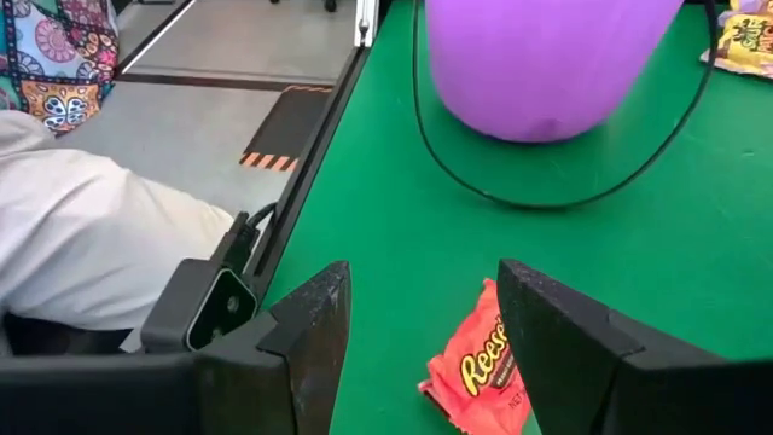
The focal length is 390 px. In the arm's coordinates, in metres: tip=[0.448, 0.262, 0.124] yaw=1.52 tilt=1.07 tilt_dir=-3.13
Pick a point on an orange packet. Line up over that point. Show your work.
Orange packet: at (476, 371)
Going straight down, the gripper lands at: (431, 387)
Gap right in the image ≈ 0.023 m
Gap up in the image ≈ 0.007 m
Image right, in the arm's axes = (cos(yaw), sin(yaw)) = (cos(1.52), sin(1.52)) = (0.051, 0.999)
Image up, in the arm's axes = (-sin(yaw), cos(yaw)) = (-0.999, 0.051)
Move = gap right × image right + gap up × image up = 0.023 × (0.051, 0.999) + 0.007 × (-0.999, 0.051) = (-0.006, 0.023) m
New position = tip + move = (0.448, 0.262) + (-0.006, 0.023) = (0.442, 0.285) m
Distance to move = √((-0.006)² + 0.023²) = 0.024 m
Lined up to begin with (within 0.02 m)? 0.024 ≥ 0.02, so no
